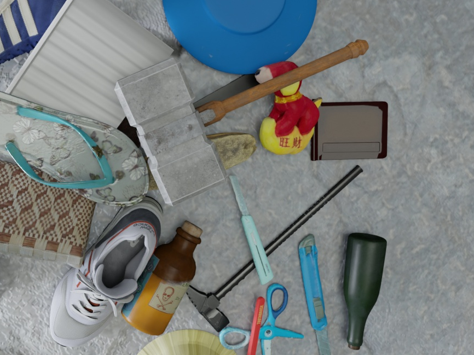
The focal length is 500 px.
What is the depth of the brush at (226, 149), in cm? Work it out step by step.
Edge pixels: (148, 172), (255, 140)
True size parallel to the image plane ≈ 15.7 cm
Apparent size = √((255 - 148)² + (172 - 140)²) = 112 px
Distance = focal length × true size / apparent size = 500 × 15.7 / 112 = 70.1 cm
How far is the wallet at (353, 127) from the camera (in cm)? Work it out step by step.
Edge pixels: (311, 140), (387, 139)
True size parallel to the image plane ≈ 11.4 cm
Apparent size = √((387 - 311)² + (140 - 139)²) = 76 px
Distance = focal length × true size / apparent size = 500 × 11.4 / 76 = 75.0 cm
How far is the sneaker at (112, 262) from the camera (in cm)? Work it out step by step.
Edge pixels: (162, 209), (52, 338)
True size parallel to the image plane ≈ 22.2 cm
Apparent size = √((162 - 52)² + (338 - 209)²) = 170 px
Distance = focal length × true size / apparent size = 500 × 22.2 / 170 = 65.3 cm
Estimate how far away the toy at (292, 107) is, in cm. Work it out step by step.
Edge pixels: (287, 61), (287, 154)
True size parallel to the image plane ≈ 13.2 cm
Apparent size = 154 - 61 = 93 px
Distance = focal length × true size / apparent size = 500 × 13.2 / 93 = 71.0 cm
